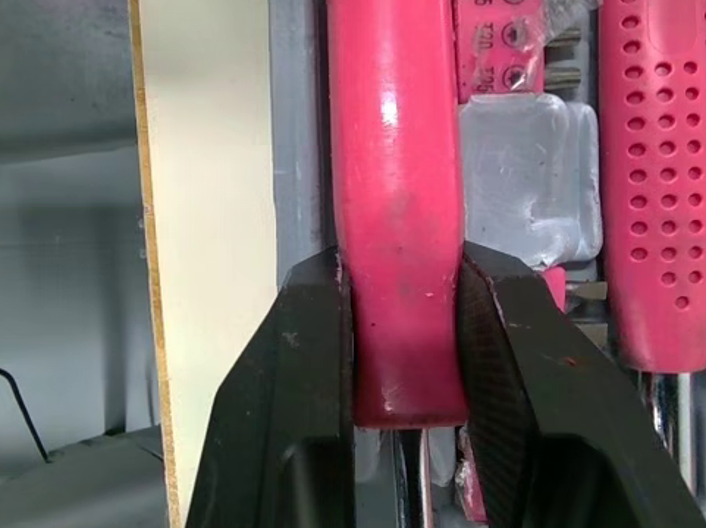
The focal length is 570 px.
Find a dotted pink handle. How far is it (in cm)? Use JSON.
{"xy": [653, 115], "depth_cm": 10.1}
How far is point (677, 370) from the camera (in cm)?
10.2
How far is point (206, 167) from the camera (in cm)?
12.7
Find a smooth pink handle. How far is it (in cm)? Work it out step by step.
Pixel: (392, 84)
Edges: (333, 159), (459, 154)
Size in the image = sqrt((459 - 333)**2 + (159 - 154)**2) = 126 px
Real size ~ 2.0 cm
Depth = focal length * real size / size in the image = 570 * 2.0 / 126 = 9.0 cm
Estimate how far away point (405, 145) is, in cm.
8.8
